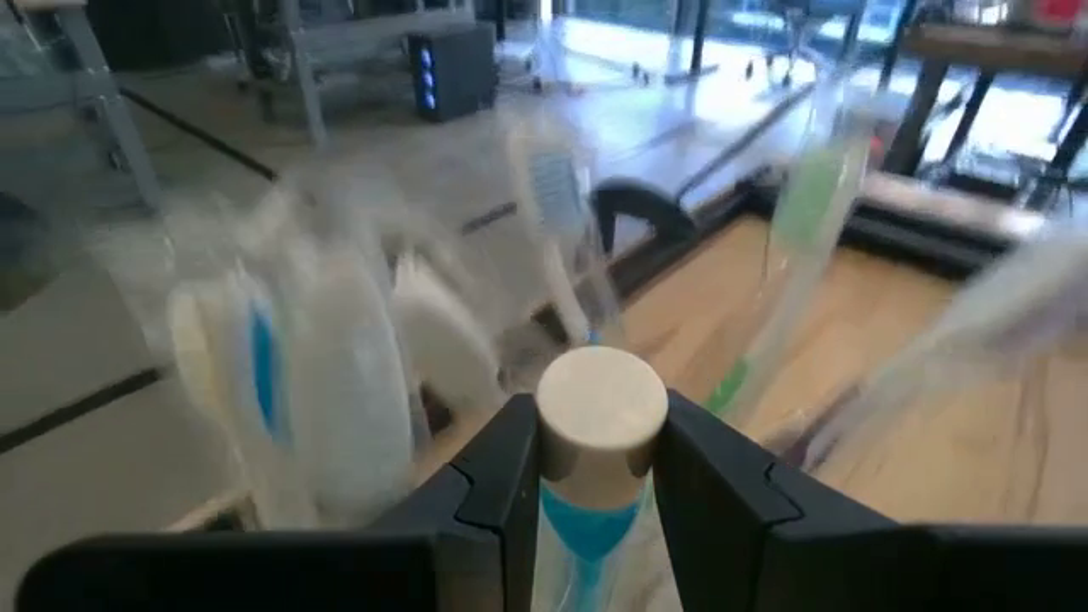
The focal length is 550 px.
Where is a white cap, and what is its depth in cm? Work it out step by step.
Pixel: (602, 398)
Edges: (571, 501), (617, 350)
Apparent size = √((617 - 571)² + (501 - 350)²) = 158 px
Real size ≈ 2.7 cm
Depth = focal length × real size / apparent size = 550 × 2.7 / 158 = 9.4 cm
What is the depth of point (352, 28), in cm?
295.4
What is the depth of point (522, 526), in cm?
7.2
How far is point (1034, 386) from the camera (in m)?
0.325
